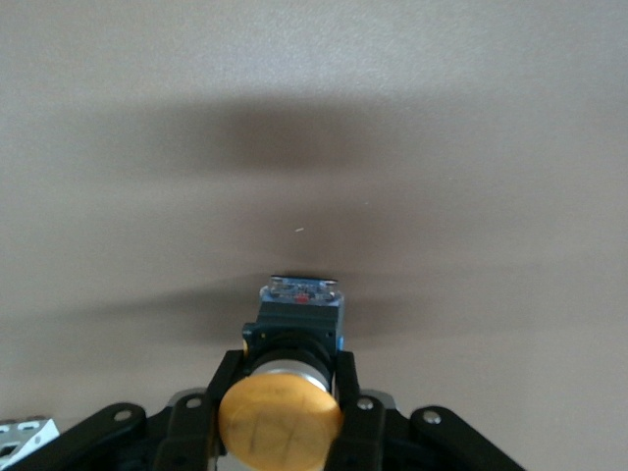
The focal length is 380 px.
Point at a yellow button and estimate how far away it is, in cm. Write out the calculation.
Pixel: (280, 422)
Edge pixels: (219, 422), (340, 422)
Apparent span = 340 - 219 = 121 px
Physical span: about 3.7 cm
Depth = focal length * physical span / apparent span = 380 * 3.7 / 121 = 11.6 cm
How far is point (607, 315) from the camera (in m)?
0.199
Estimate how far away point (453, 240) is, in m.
0.183
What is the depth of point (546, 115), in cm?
16.5
